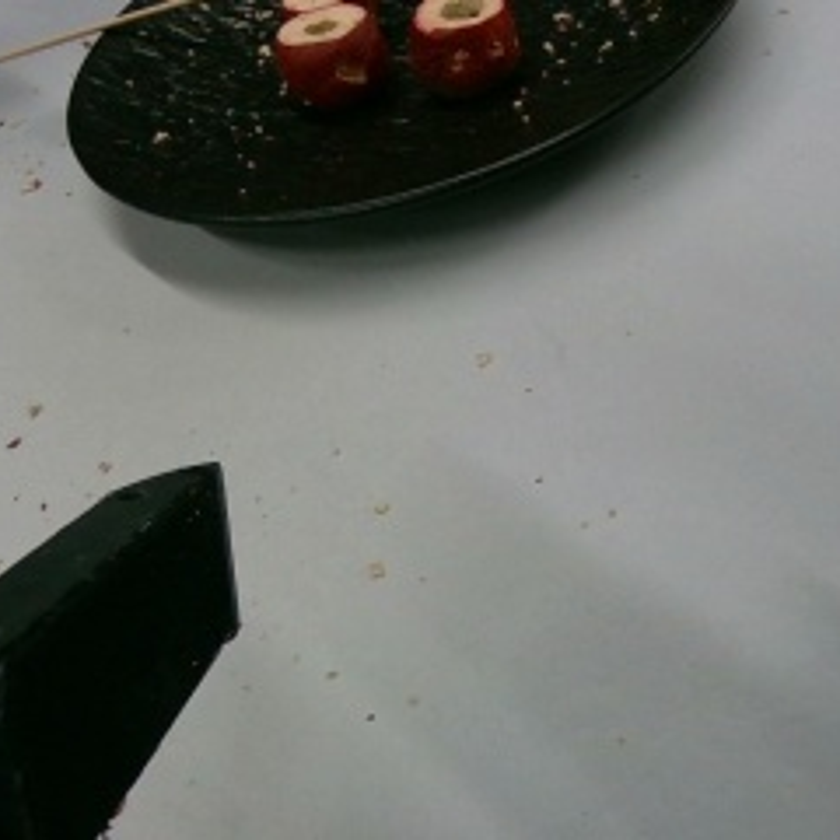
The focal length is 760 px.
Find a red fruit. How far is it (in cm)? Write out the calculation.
Pixel: (474, 57)
Edges: (411, 49), (519, 49)
Size in the image = 519 - 411 = 108 px
Actual size ≈ 2.9 cm
Distance from the camera = focal length · actual size / size in the image = 760 · 2.9 / 108 = 20.4 cm
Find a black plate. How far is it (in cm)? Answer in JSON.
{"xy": [197, 145], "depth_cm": 21.6}
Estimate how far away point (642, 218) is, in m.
0.183
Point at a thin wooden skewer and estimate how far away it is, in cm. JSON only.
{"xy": [61, 40], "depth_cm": 31.6}
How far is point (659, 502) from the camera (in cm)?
13.8
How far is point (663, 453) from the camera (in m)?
0.144
